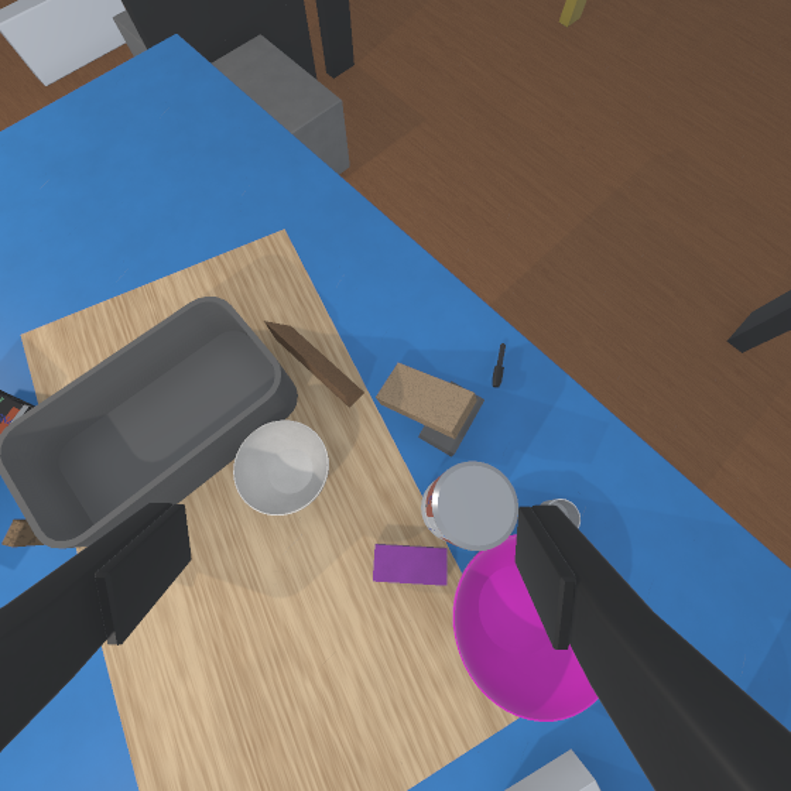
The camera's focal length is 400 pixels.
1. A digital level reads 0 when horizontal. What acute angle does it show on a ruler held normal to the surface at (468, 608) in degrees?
44 deg.
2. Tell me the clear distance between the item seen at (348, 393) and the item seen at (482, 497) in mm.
122 mm.
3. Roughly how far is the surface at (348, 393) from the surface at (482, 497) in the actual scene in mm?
180 mm.
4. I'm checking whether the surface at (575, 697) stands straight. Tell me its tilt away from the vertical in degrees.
16 deg.
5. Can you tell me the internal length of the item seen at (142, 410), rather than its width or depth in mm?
238 mm.
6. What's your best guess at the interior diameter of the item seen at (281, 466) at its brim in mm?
89 mm.
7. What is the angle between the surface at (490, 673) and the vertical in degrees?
35 deg.
